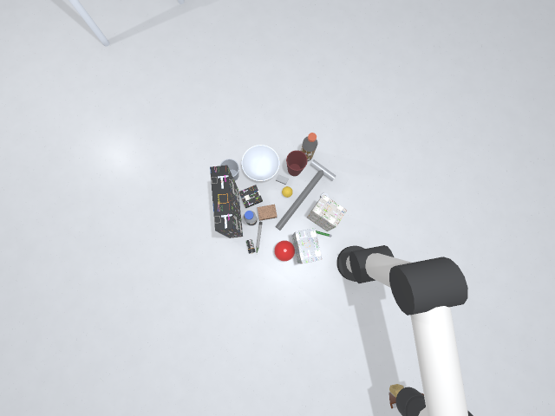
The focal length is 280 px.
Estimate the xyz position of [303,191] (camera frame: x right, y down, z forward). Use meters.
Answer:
(0.099, -0.062, 1.081)

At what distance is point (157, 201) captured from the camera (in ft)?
3.551

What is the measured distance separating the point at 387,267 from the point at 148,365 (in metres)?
0.877

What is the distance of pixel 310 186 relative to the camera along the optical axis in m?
1.081

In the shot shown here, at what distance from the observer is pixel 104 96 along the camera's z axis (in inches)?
45.61

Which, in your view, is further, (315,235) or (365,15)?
(365,15)

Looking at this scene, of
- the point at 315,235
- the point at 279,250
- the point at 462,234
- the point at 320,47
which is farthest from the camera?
the point at 320,47

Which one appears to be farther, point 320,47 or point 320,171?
point 320,47

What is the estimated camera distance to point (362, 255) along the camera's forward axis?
833 mm

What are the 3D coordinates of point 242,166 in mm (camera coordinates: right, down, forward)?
(-135, -158, 1068)

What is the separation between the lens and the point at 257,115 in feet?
3.800

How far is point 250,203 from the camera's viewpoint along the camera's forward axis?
1.062m

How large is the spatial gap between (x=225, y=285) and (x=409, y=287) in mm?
683

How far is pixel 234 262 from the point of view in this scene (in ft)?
3.433

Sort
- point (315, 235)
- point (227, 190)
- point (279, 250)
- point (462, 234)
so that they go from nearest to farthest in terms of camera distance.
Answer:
1. point (227, 190)
2. point (315, 235)
3. point (279, 250)
4. point (462, 234)

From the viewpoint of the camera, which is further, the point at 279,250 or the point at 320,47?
the point at 320,47

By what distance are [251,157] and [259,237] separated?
322mm

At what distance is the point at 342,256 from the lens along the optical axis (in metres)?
1.025

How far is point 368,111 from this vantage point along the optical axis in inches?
46.19

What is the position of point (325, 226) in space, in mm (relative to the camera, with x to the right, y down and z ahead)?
(175, 68, 1014)

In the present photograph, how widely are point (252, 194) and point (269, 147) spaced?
195 millimetres

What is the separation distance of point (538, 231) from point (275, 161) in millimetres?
1074

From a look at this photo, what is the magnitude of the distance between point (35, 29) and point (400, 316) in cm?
191.9
